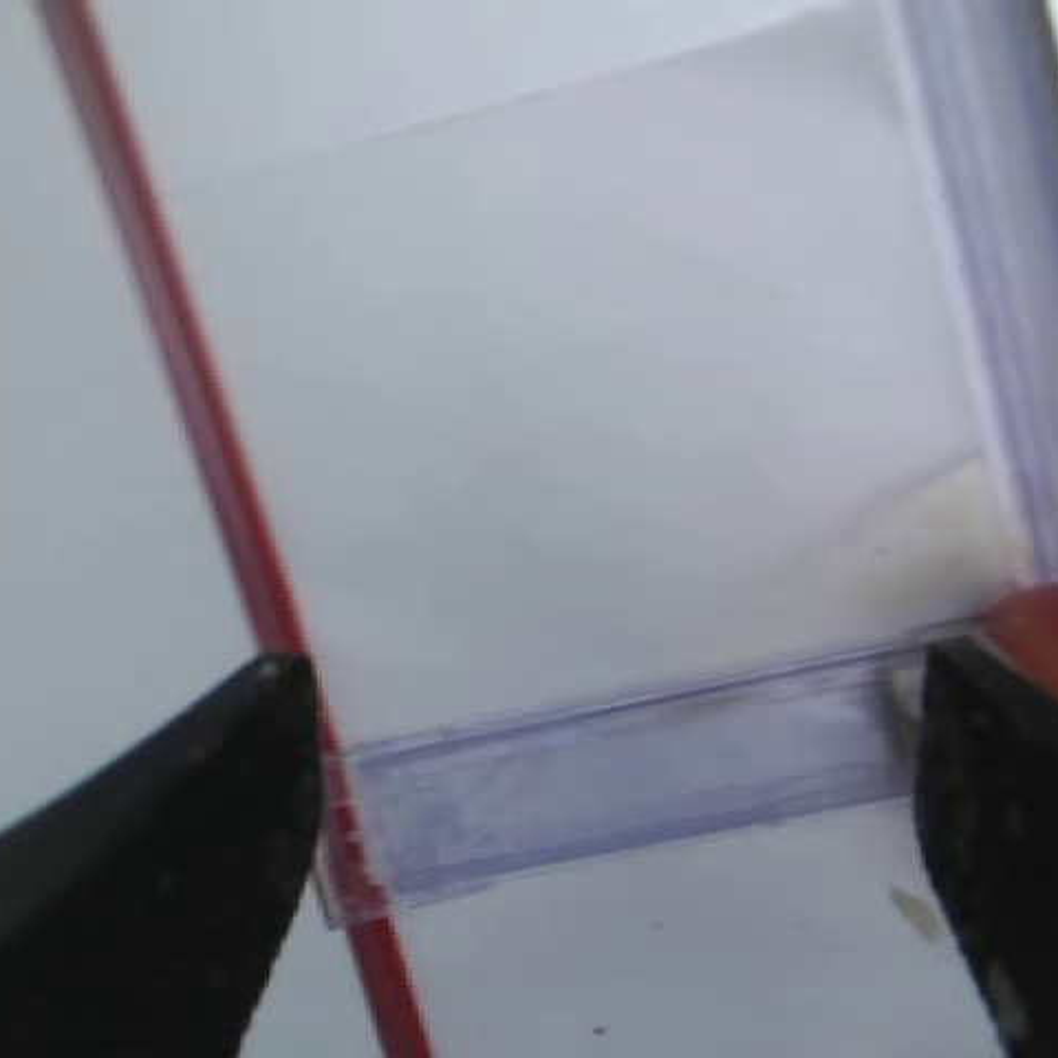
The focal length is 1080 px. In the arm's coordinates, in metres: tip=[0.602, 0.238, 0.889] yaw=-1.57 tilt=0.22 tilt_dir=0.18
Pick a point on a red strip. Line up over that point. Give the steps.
Red strip: at (104, 109)
Where the gripper would land: (633, 532)
Error right in the image ~ -0.106 m
Error up in the image ~ 0.086 m
Image right, in the arm's axes = (cos(yaw), sin(yaw)) = (cos(-1.57), sin(-1.57)) = (0.001, -1.000)
Image up, in the arm's axes = (-sin(yaw), cos(yaw)) = (1.000, 0.001)
Move = error right * image right + error up * image up = -0.106 * (0.001, -1.000) + 0.086 * (1.000, 0.001) = (0.086, 0.106) m
Target = tip + move = (0.602, 0.238) + (0.086, 0.106) = (0.688, 0.344) m
Distance to move = sqrt(0.086**2 + 0.106**2) = 0.136 m
Lined up already (within 0.02 m)? 0.136 >= 0.02, so no
